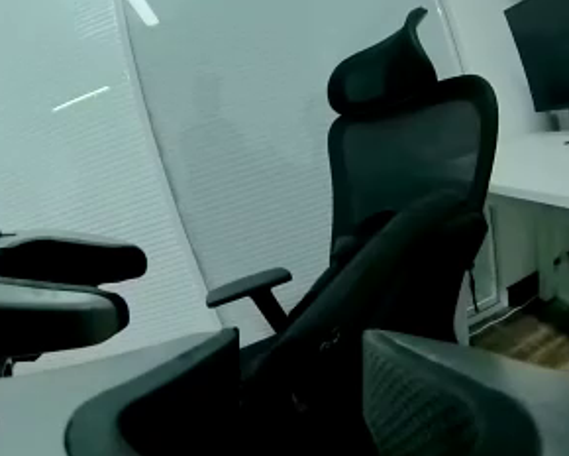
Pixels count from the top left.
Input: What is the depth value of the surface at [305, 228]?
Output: Around 42.5 in
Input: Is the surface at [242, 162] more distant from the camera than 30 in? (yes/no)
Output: Yes
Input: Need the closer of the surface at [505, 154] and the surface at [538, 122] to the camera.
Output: The surface at [505, 154]
